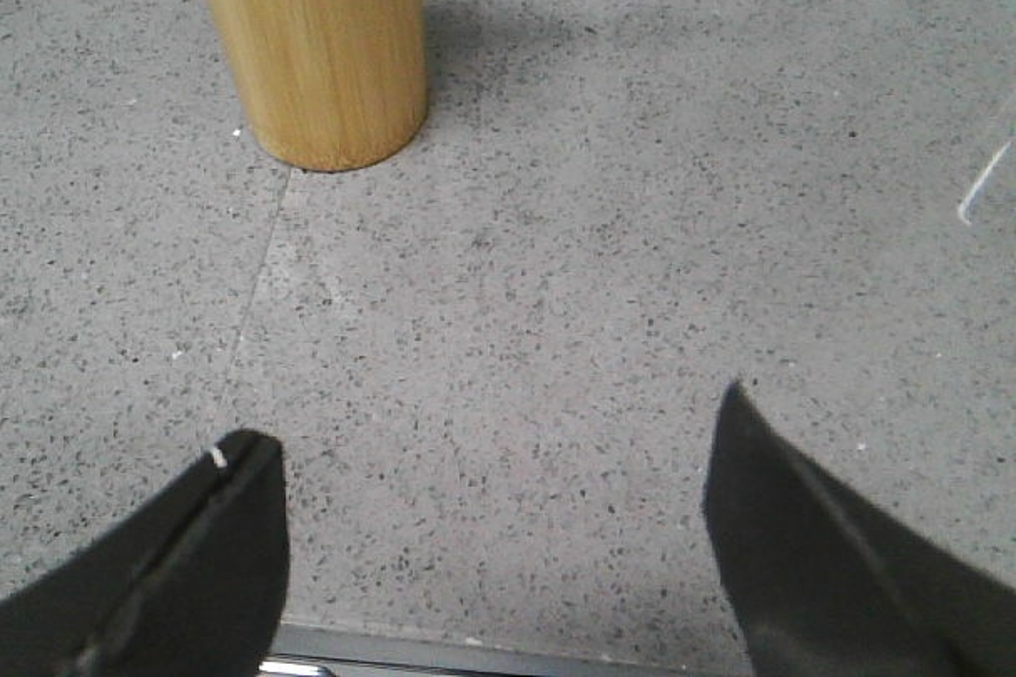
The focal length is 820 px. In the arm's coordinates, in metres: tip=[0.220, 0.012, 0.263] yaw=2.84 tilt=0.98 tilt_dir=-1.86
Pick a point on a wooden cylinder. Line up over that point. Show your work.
Wooden cylinder: pixel (301, 19)
Where the gripper would land: (511, 675)
Gap right in the image: about -0.062 m
Gap up in the image: about 0.187 m
Image right, in the arm's axes = (cos(yaw), sin(yaw)) = (cos(2.84), sin(2.84)) = (-0.955, 0.297)
Image up, in the arm's axes = (-sin(yaw), cos(yaw)) = (-0.297, -0.955)
Move = gap right * image right + gap up * image up = -0.062 * (-0.955, 0.297) + 0.187 * (-0.297, -0.955) = (0.004, -0.197) m
Target = tip + move = (0.220, 0.012) + (0.004, -0.197) = (0.224, -0.185) m
Distance to move = sqrt(0.004^2 + (-0.197)^2) = 0.197 m
Lined up already (within 0.02 m)? 0.197 >= 0.02, so no
